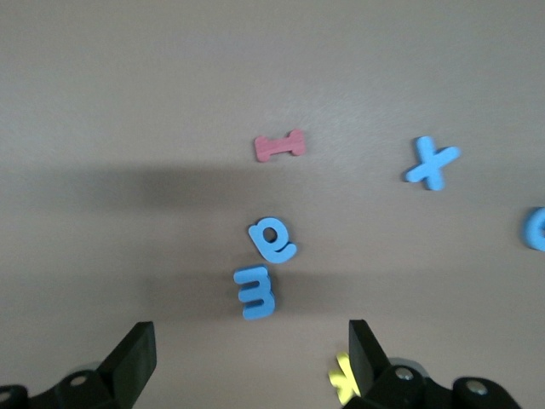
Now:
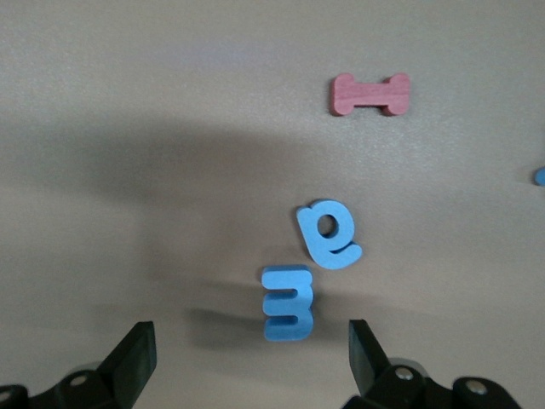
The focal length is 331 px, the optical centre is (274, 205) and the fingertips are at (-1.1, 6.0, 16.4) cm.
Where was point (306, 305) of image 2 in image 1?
[267, 290]
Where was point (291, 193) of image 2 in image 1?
[241, 216]
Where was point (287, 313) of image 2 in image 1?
[255, 298]
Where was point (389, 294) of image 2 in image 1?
[322, 272]
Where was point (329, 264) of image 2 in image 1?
[276, 260]
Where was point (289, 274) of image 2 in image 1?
[252, 271]
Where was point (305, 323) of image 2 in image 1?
[269, 302]
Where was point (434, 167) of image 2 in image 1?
[334, 183]
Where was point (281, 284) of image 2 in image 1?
[247, 279]
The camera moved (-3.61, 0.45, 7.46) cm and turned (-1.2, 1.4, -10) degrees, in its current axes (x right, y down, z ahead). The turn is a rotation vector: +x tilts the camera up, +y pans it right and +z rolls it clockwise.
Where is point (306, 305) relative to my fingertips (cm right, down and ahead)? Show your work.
Same point in image 1: (267, 290)
Lens distortion: small
With the camera's turn undone = (267, 290) rotated by (1.2, -1.4, 10) degrees = (245, 280)
Disparity in x = 245 − 306 = -61 px
Pixels from centre = 245 − 274 = -29 px
Depth = (focal length × move right − pixels from centre × move ahead) / disparity = (331 × (-3.61) − (-29) × 7.46) / (-61) = (-1194.91 − (-216.34)) / (-61) = -978.57 / (-61) = 16.0 cm
Right of the camera = (x − centre x) × depth / focal length = (306 − 274) × 16.0 / 331 = 1.5 cm
Down from the camera = (y − centre y) × depth / focal length = (305 − 205) × 16.0 / 331 = 4.8 cm
Offset = (right, down, depth) − fingertips = (1.5, 4.8, 16.0) − (-1.1, 6.0, 16.4) = (2.6, -1.2, -0.4) cm
Would closing now pinch that exact spot? maybe
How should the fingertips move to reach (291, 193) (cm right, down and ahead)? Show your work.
Same point in image 1: (241, 216)
Lens distortion: small
With the camera's turn undone = (241, 216) rotated by (1.2, -1.4, 10) degrees = (232, 203)
Disparity in x = 232 − 291 = -59 px
Pixels from centre = 232 − 274 = -42 px
Depth = (focal length × move right − pixels from centre × move ahead) / disparity = (331 × (-3.61) − (-42) × 7.46) / (-59) = (-1194.91 − (-313.32)) / (-59) = -881.59 / (-59) = 14.9 cm
Right of the camera = (x − centre x) × depth / focal length = (291 − 274) × 14.9 / 331 = 0.8 cm
Down from the camera = (y − centre y) × depth / focal length = (193 − 205) × 14.9 / 331 = -0.5 cm
Offset = (right, down, depth) − fingertips = (0.8, -0.5, 14.9) − (-1.1, 6.0, 16.4) = (1.9, -6.5, -1.5) cm
Would closing now pinch that exact spot? no
